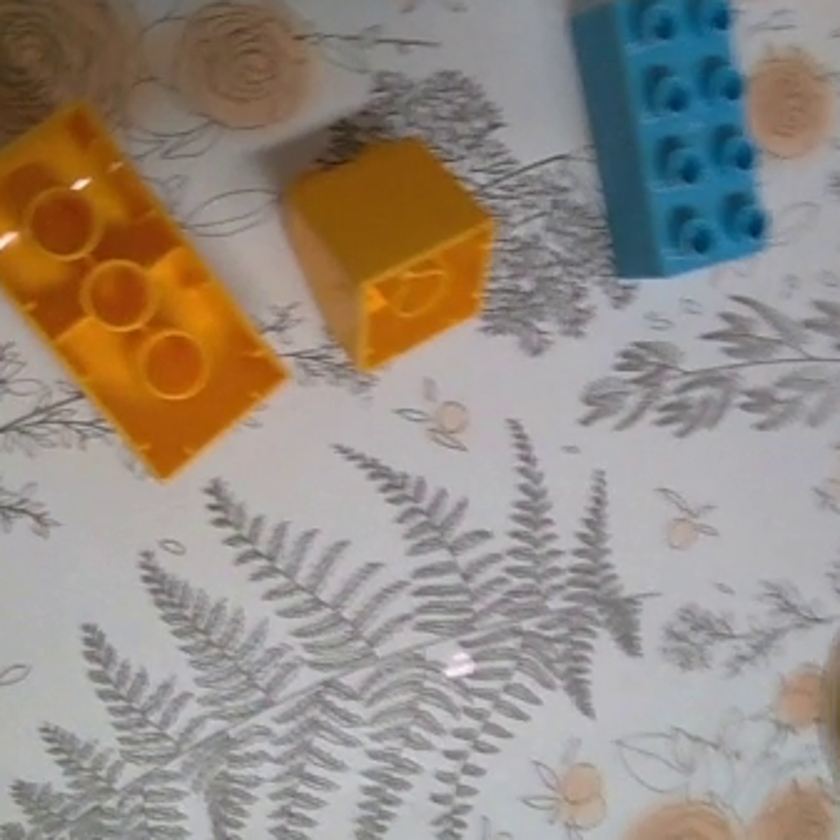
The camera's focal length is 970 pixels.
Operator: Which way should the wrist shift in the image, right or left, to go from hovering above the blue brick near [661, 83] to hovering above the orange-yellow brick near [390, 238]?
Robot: Left.
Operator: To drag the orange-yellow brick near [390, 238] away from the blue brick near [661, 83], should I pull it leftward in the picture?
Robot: Yes.
